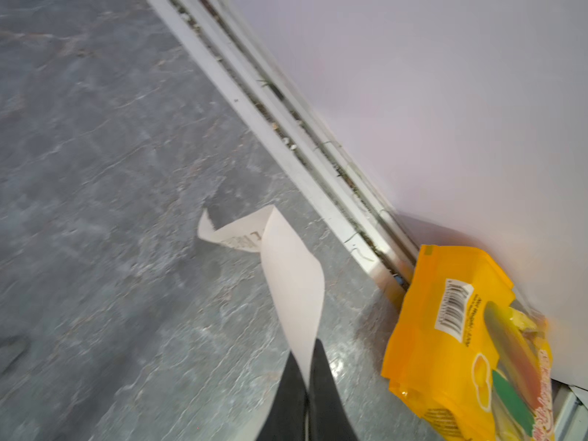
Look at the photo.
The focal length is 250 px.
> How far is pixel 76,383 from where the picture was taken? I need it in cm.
18.0 centimeters
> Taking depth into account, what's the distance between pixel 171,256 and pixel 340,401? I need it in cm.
17.2 centimeters
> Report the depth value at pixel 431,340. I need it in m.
0.185 meters
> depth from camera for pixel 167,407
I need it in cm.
18.9 centimeters
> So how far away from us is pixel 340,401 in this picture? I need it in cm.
6.6 centimeters
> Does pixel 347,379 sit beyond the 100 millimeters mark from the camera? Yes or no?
yes
